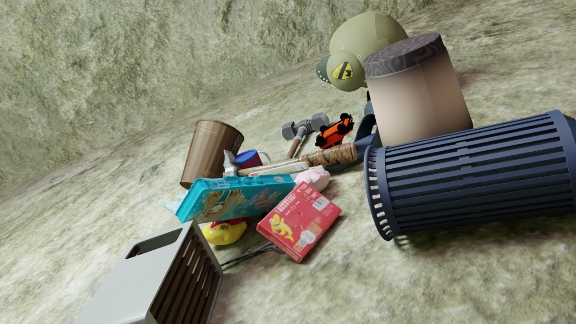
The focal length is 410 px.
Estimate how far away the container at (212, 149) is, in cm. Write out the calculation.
Endpoints: (206, 119), (188, 189)
Actual span ~ 18.6 cm
Span in pixels = sqrt((206 - 188)**2 + (189 - 119)**2) = 72 px
Distance from the camera = focal length * actual span / span in pixels = 410 * 18.6 / 72 = 105.9 cm
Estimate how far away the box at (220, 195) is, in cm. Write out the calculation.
Endpoints: (161, 203), (294, 186)
Actual span ~ 25.2 cm
Span in pixels = sqrt((294 - 161)**2 + (203 - 186)**2) = 134 px
Distance from the camera = focal length * actual span / span in pixels = 410 * 25.2 / 134 = 77.1 cm
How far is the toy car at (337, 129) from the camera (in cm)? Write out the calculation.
Endpoints: (314, 145), (353, 121)
Actual span ~ 9.9 cm
Span in pixels = sqrt((353 - 314)**2 + (145 - 121)**2) = 46 px
Distance from the camera = focal length * actual span / span in pixels = 410 * 9.9 / 46 = 88.2 cm
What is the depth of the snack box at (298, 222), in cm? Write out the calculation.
Endpoints: (320, 193), (276, 246)
Actual span ~ 11.6 cm
Span in pixels = sqrt((320 - 276)**2 + (246 - 193)**2) = 69 px
Distance from the camera = focal length * actual span / span in pixels = 410 * 11.6 / 69 = 68.9 cm
